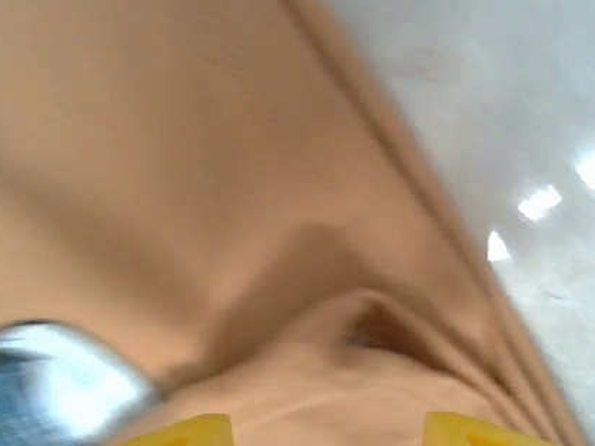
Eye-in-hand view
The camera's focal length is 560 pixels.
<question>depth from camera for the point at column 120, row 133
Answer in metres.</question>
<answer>0.10 m</answer>
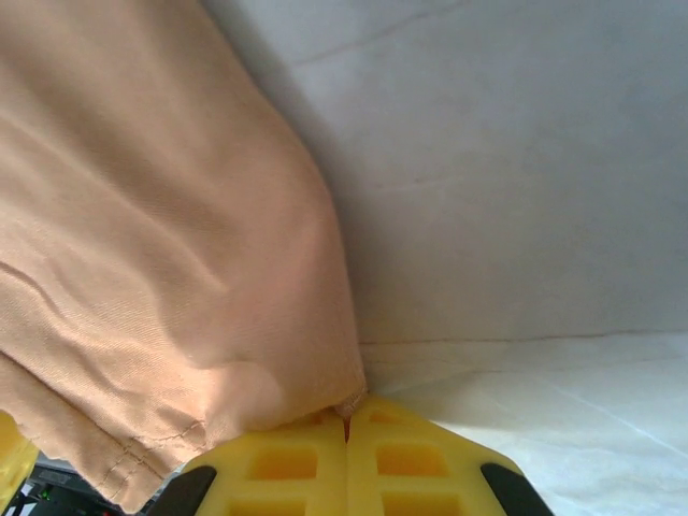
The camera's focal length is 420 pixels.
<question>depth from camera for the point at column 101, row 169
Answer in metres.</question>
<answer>0.06 m</answer>
